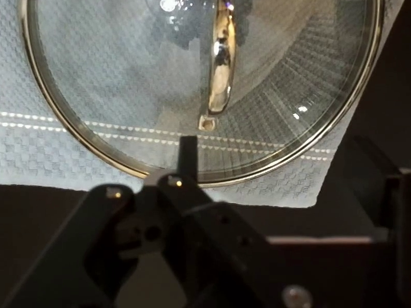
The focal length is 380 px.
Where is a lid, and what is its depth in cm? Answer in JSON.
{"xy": [120, 54], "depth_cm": 27.2}
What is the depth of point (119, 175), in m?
0.316
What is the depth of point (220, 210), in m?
0.100
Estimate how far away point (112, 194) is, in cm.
11.3
